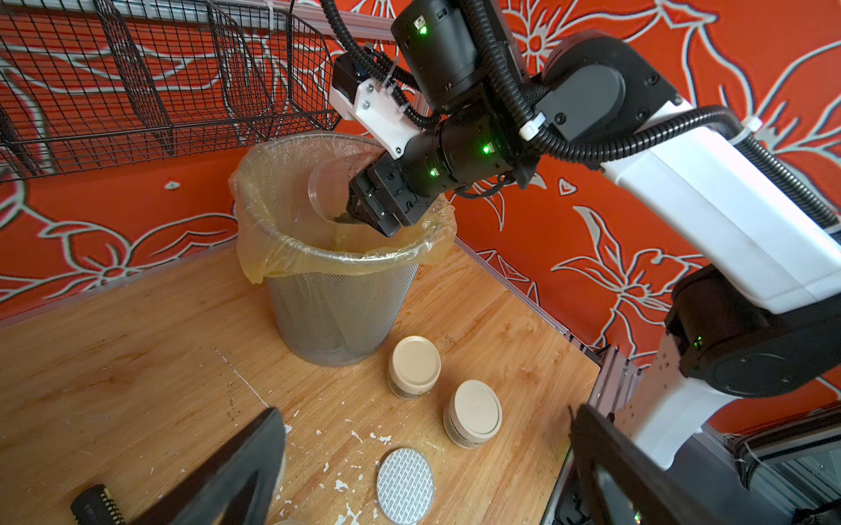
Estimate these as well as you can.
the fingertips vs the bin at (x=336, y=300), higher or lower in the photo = lower
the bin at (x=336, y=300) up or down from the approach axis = down
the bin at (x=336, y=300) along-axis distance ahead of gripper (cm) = 24.8
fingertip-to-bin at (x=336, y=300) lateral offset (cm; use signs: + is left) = +11.3
